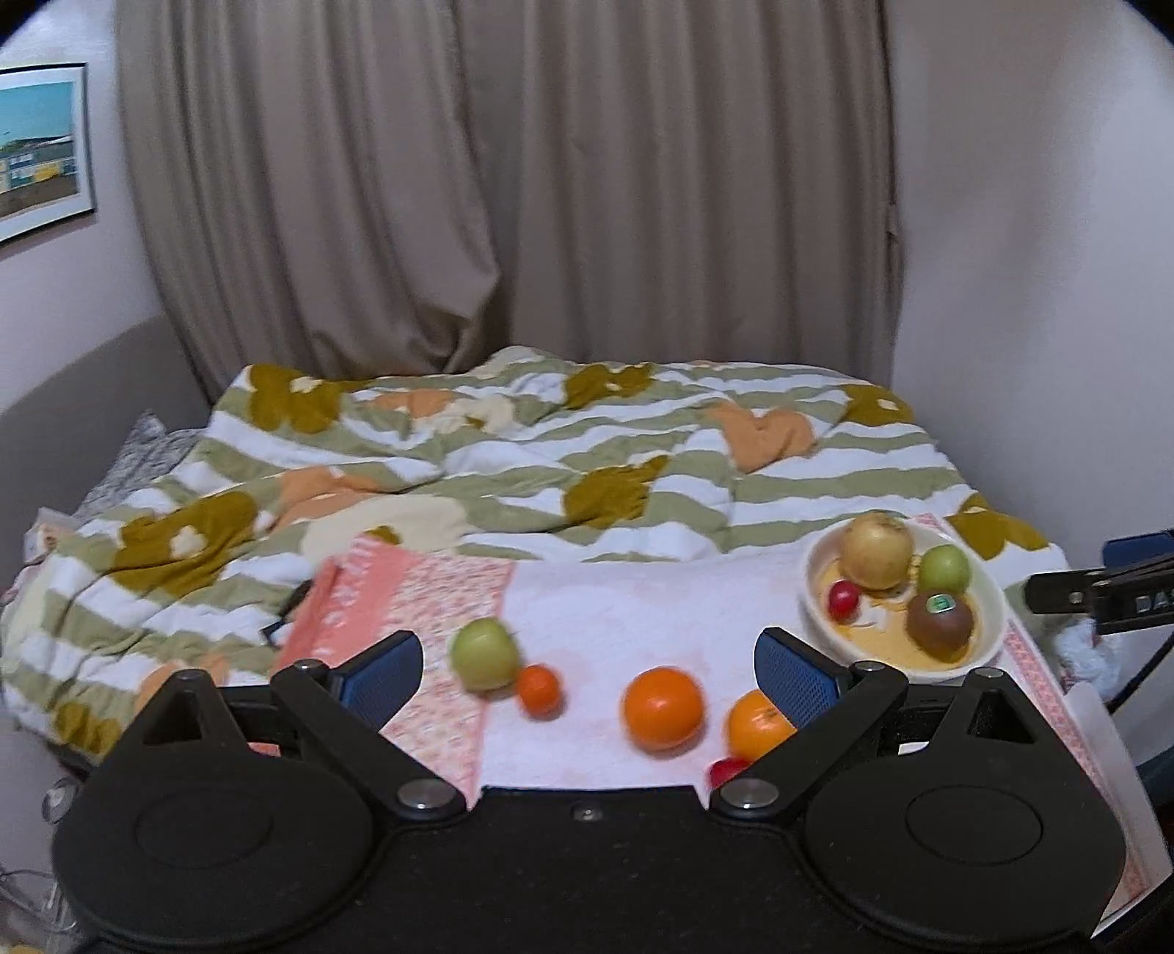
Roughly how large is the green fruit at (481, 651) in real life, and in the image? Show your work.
True size: about 5.3 cm
Opposite edges: (468, 624), (500, 688)
Size in the image = sqrt((500 - 468)^2 + (688 - 624)^2) = 72 px
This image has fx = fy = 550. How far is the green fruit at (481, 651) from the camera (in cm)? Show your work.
Distance from the camera = focal length * true size / size in the image = 550 * 5.3 / 72 = 40.5 cm
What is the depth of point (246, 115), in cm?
97.4
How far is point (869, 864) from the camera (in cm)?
4.4
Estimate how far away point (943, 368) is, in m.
1.101
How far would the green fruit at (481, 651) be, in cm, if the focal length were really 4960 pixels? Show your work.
Distance from the camera = focal length * true size / size in the image = 4960 * 5.3 / 72 = 365.1 cm
